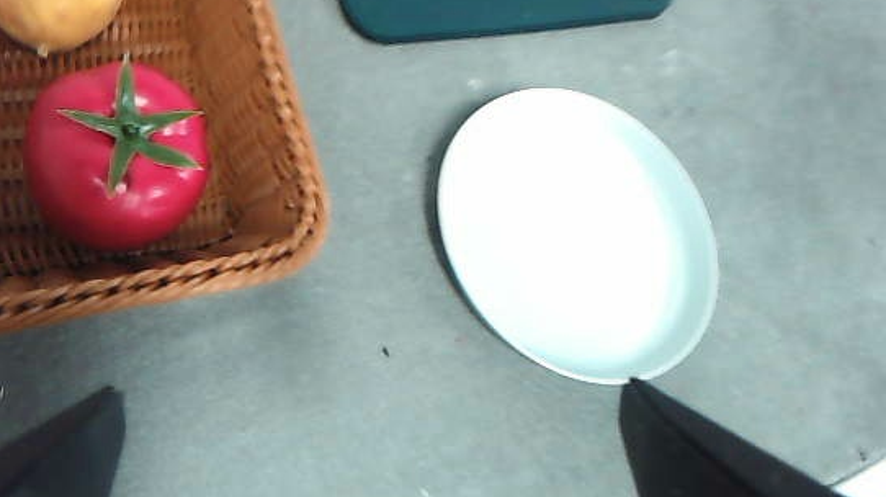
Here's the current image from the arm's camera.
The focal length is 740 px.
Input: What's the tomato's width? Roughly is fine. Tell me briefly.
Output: To grasp the tomato, the gripper must open about 7cm.
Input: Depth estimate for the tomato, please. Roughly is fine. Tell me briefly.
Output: The distance between the lens and the tomato is 30cm.
